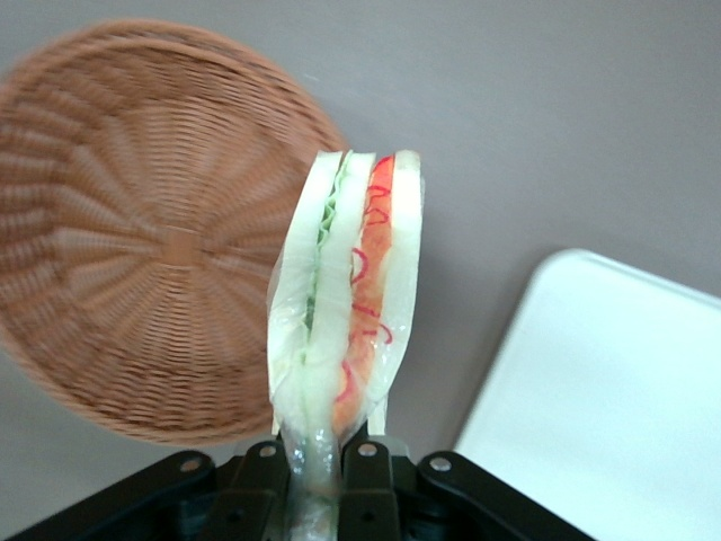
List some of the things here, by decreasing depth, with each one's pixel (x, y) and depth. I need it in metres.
- white plastic tray: [599, 401], 0.361 m
- brown wicker basket: [152, 174], 0.327 m

